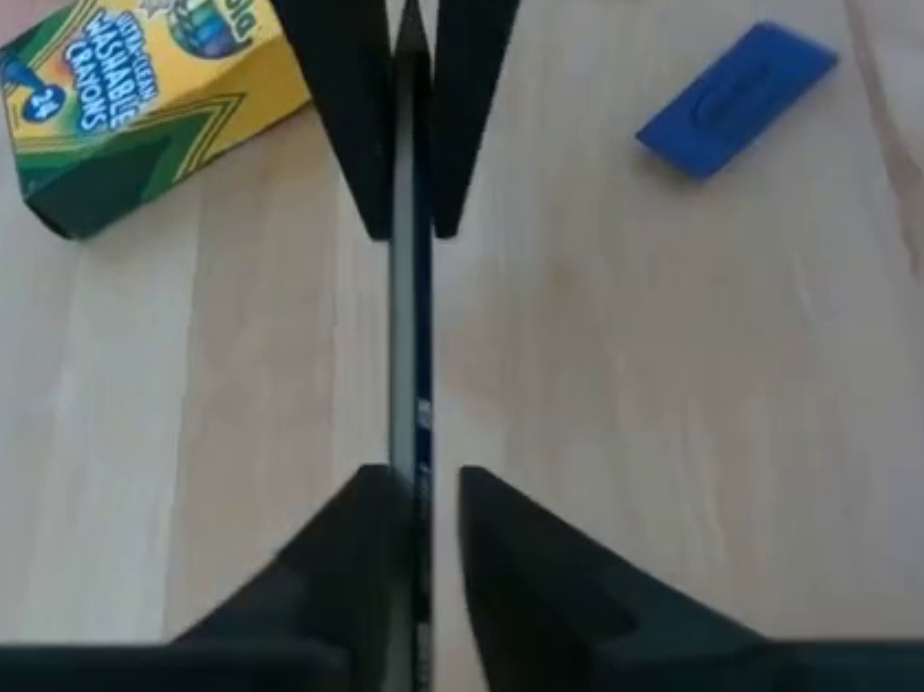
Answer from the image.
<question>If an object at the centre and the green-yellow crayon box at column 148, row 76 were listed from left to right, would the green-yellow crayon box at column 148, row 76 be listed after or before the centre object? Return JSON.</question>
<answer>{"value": "before"}</answer>
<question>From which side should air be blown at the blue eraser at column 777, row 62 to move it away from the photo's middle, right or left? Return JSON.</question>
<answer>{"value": "left"}</answer>
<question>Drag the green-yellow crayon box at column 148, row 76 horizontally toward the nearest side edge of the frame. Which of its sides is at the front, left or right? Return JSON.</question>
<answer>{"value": "left"}</answer>
